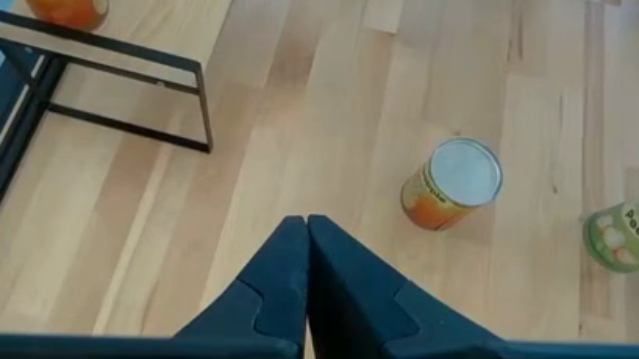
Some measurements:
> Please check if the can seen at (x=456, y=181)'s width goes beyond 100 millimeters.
No.
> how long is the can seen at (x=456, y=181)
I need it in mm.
Maybe 107 millimeters.
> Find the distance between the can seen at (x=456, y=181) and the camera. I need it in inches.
It's about 18 inches away.
